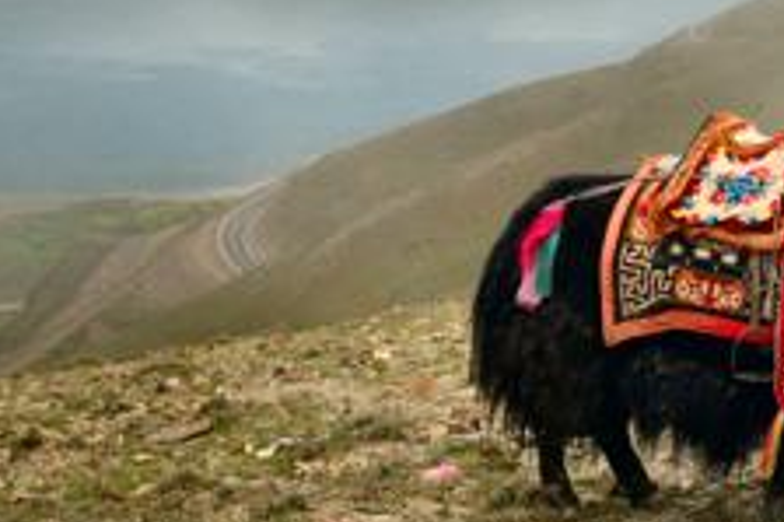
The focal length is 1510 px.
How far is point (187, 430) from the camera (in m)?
8.74
